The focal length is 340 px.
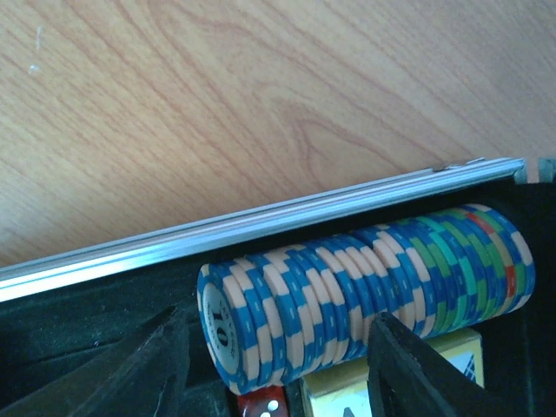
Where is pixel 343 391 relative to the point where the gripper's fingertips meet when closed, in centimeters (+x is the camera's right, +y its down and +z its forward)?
(2.0, 2.7, 1.3)

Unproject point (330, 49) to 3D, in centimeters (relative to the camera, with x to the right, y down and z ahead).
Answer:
(2.0, -5.9, 12.6)

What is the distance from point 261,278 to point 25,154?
0.288 feet

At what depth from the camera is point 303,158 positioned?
129mm

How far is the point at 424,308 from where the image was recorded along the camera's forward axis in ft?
0.316

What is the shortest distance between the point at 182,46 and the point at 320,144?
0.060m

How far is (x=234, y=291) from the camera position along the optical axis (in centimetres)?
8.9

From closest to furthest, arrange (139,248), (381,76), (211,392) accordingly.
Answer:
(139,248)
(211,392)
(381,76)

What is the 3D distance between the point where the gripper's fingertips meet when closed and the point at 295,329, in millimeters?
9

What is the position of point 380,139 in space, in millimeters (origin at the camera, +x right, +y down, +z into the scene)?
(41, -27, 135)

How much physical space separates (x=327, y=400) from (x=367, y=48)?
0.412ft

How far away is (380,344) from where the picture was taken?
0.259 feet

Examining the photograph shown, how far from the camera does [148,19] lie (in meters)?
0.112

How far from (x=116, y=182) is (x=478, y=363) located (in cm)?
14.3

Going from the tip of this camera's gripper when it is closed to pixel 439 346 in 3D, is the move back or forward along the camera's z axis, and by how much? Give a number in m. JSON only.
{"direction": "forward", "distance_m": 0.022}

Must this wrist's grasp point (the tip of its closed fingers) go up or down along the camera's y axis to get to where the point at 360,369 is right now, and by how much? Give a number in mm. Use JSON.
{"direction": "down", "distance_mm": 21}

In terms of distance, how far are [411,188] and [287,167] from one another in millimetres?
46

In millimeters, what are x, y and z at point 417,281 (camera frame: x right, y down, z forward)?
(40, 21, 96)

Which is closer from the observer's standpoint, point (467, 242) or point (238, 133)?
point (467, 242)

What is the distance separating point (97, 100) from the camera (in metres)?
0.112

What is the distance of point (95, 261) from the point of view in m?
0.088

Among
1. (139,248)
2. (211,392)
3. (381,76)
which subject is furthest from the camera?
(381,76)

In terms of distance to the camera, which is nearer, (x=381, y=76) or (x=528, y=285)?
(x=528, y=285)

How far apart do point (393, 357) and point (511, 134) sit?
125 millimetres

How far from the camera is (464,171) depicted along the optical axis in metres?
0.109

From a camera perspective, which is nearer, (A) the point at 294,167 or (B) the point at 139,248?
(B) the point at 139,248

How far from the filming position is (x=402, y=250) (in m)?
0.100
